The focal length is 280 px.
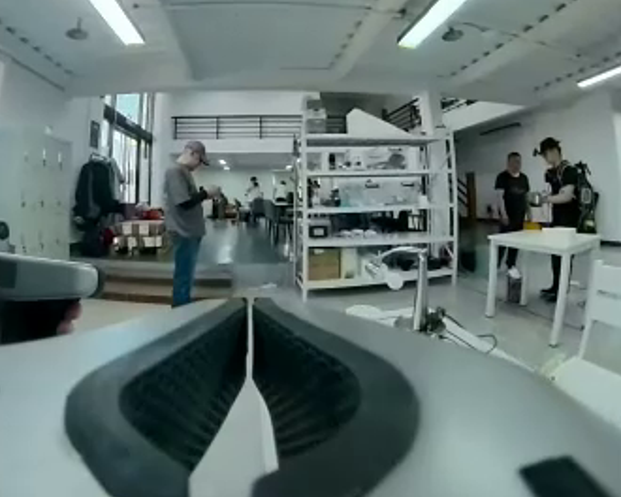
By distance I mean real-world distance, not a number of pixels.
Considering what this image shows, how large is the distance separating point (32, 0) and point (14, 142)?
1.391 meters

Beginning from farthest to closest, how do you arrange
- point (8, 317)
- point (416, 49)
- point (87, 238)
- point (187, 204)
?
point (87, 238) → point (416, 49) → point (187, 204) → point (8, 317)

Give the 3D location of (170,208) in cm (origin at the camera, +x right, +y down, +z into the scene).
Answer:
(-108.8, -27.8, 202.6)

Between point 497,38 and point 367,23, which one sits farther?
point 497,38

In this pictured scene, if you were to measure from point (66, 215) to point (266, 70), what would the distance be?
10.519ft

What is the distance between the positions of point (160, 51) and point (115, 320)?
9.876ft

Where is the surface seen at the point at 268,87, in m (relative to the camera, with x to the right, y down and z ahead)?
(-0.506, -2.103, 3.286)

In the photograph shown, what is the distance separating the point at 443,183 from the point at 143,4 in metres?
4.150

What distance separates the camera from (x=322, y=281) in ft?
11.040

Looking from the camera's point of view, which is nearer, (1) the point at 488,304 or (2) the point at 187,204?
(2) the point at 187,204

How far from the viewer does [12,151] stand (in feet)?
5.499

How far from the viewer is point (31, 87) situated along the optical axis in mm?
1925

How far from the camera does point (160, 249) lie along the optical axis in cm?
398.6

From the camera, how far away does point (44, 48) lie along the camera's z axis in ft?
5.696

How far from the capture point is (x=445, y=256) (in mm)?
3930

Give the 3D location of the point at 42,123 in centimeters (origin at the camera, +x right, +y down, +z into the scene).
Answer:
(-331.9, -135.7, 228.7)

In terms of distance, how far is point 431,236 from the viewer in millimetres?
3809

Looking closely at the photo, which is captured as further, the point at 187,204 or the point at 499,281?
the point at 499,281

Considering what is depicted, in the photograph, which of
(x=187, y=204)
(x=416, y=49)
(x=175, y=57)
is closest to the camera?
(x=187, y=204)

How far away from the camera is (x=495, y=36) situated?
2.471m

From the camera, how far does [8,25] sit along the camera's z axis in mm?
1164

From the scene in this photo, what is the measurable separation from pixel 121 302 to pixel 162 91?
2774 millimetres

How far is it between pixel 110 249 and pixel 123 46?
9.648 ft
